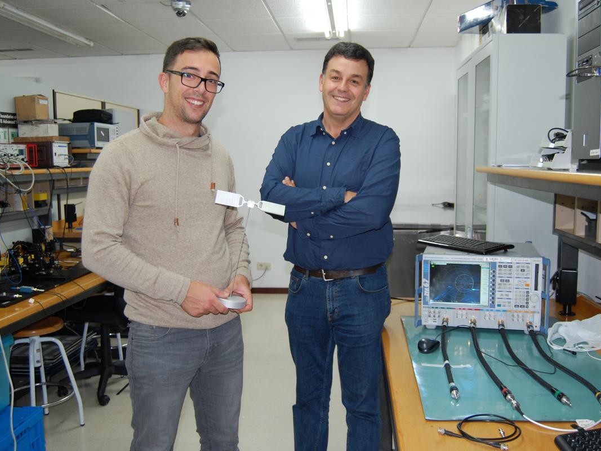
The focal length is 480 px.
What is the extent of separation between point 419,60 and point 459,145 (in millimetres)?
1369

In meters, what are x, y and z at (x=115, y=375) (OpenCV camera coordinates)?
(-1.30, 1.05, 3.39)

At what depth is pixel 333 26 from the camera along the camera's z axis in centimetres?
436

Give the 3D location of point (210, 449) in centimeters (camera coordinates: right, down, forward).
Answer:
(-29, 74, 158)

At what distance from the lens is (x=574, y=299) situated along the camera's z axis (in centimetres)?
210

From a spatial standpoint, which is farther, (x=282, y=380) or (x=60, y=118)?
(x=60, y=118)

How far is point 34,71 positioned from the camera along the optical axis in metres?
5.74

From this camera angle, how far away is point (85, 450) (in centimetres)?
251

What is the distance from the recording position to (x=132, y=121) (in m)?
4.93

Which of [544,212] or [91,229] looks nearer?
[91,229]

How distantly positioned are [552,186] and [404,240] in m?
2.10

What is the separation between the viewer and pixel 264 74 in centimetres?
539

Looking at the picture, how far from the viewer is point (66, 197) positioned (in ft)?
12.9

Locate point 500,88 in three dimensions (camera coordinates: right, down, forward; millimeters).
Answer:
(1178, -808, 2791)

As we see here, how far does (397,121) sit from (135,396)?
174 inches

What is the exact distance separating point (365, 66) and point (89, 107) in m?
3.63

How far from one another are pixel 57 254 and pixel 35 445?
54.9 inches

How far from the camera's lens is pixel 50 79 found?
573 cm

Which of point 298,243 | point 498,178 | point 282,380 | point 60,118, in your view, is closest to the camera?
point 298,243

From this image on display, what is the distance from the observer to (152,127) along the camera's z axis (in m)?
1.47

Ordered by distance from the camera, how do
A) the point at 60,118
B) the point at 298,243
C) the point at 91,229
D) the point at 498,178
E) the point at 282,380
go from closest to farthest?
1. the point at 91,229
2. the point at 298,243
3. the point at 498,178
4. the point at 282,380
5. the point at 60,118

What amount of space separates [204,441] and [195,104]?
1085 millimetres

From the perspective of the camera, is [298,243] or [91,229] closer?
[91,229]
